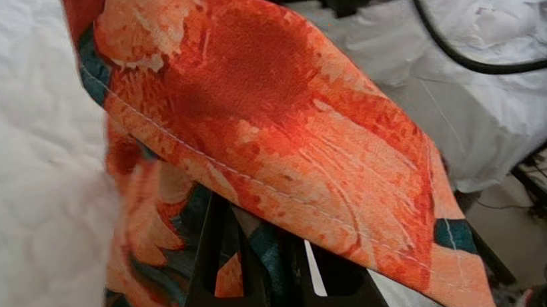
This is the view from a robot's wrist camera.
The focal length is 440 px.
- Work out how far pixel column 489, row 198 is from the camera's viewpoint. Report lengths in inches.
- 64.8 inches
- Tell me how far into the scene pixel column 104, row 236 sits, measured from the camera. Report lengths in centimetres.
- 46.3 centimetres
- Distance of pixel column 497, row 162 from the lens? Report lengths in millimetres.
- 1142 millimetres
